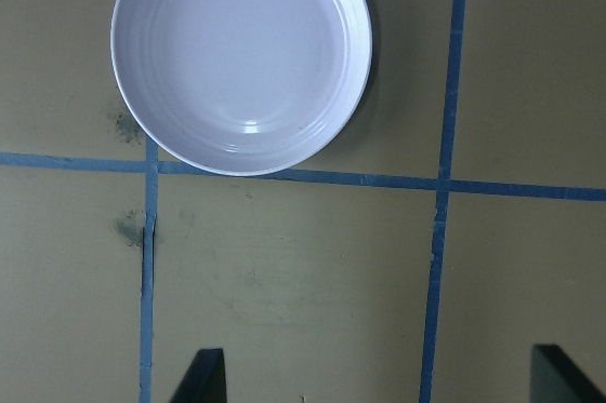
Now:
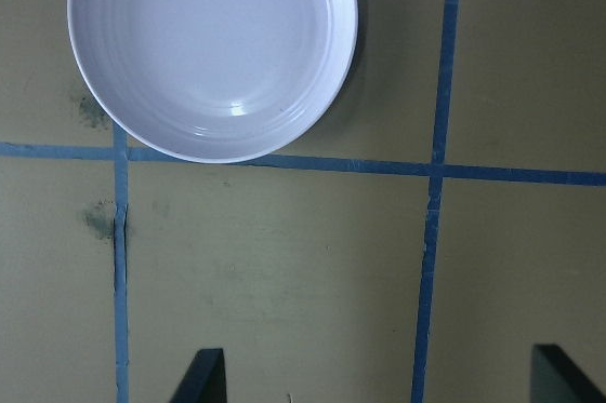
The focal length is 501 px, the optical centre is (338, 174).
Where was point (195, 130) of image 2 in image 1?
[221, 145]
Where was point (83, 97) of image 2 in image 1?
[120, 115]
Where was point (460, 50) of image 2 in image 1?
[465, 75]
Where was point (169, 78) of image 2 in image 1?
[199, 98]
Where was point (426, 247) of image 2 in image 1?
[434, 257]
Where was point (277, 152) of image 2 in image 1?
[296, 167]
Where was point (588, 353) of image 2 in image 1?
[586, 360]
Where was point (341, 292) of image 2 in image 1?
[353, 298]
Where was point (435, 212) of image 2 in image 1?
[442, 224]
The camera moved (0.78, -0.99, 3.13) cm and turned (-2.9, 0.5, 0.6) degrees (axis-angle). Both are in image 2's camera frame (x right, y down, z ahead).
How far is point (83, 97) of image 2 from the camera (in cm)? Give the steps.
In image 1: (120, 115)
Lens distortion: small
Without the rotation = (120, 115) rotated by (2.9, -0.5, -0.6) degrees = (112, 91)
Shift in x = 112 - 83 = 29 px
Pixels from centre = 112 - 338 = -226 px
Depth = (focal length * move right - pixels from centre * move ahead) / shift = (501 * 0.78 - (-226) * 3.13) / 29 = (390.78 - (-707.38)) / 29 = 1098.16 / 29 = 37.9 cm
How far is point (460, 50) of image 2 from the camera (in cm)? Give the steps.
In image 1: (465, 75)
Lens distortion: small
Without the rotation = (465, 75) rotated by (2.9, -0.5, -0.6) degrees = (461, 47)
Shift in y = 47 - 50 = -3 px, too small to triangulate
Depth ≈ 36.2 cm
